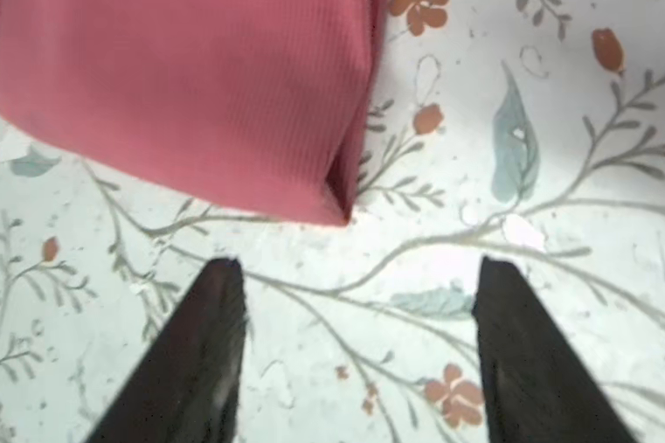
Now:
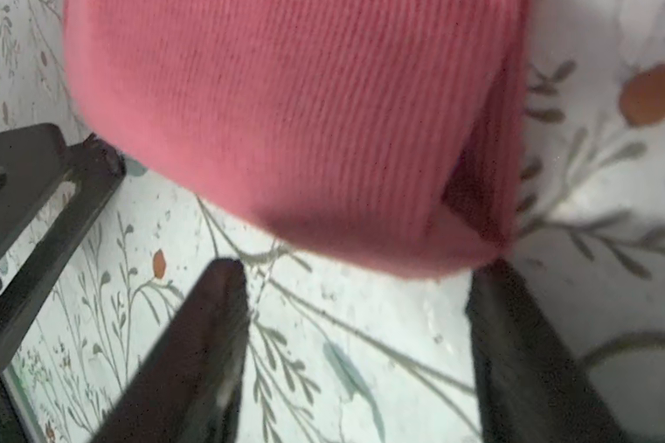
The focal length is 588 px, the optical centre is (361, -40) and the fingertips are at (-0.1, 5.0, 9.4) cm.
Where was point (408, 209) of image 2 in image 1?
[311, 183]
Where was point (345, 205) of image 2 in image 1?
[274, 181]
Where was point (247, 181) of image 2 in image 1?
[203, 167]
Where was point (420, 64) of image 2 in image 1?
[318, 100]
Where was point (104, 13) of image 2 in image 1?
[78, 50]
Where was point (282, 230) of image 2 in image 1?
[223, 199]
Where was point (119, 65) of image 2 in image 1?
[91, 88]
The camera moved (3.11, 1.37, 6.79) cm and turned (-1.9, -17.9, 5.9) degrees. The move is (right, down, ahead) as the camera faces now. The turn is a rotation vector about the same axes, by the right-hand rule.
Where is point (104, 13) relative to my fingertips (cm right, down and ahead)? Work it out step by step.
Match in image 1: (78, 50)
Lens distortion: small
Corrected for the turn = (78, 50) rotated by (1.9, 17.9, -5.9) degrees = (289, 40)
Parallax in x = 289 - 104 = 185 px
Pixels from centre = 289 - 361 = -72 px
Depth = (focal length * move right - pixels from centre * move ahead) / parallax = (588 * 3.11 - (-72) * 6.79) / 185 = (1828.68 - (-488.88)) / 185 = 2317.56 / 185 = 12.5 cm
Right of the camera = (x - centre x) * depth / focal length = (104 - 361) * 12.5 / 588 = -5.5 cm
Down from the camera = (y - centre y) * depth / focal length = (13 - (-40)) * 12.5 / 588 = 1.1 cm
Offset = (right, down, depth) - fingertips = (-5.5, 1.1, 12.5) - (-0.1, 5.0, 9.4) = (-5.4, -3.9, 3.1) cm
Is that point where the fingertips would close? no
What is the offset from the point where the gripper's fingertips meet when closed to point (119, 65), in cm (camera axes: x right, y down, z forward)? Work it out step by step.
Match in image 1: (91, 88)
Lens distortion: small
Corrected for the turn = (91, 88) rotated by (1.9, 17.9, -5.9) degrees = (304, 74)
Parallax in x = 304 - 119 = 185 px
Pixels from centre = 304 - 361 = -57 px
Depth = (focal length * move right - pixels from centre * move ahead) / parallax = (588 * 3.11 - (-57) * 6.79) / 185 = (1828.68 - (-387.03)) / 185 = 2215.71 / 185 = 12.0 cm
Right of the camera ~ -5.0 cm
Down from the camera ~ 2.0 cm
Offset = (right, down, depth) - fingertips = (-5.0, 2.0, 12.0) - (-0.1, 5.0, 9.4) = (-4.9, -3.0, 2.6) cm
Is that point where the fingertips would close? no
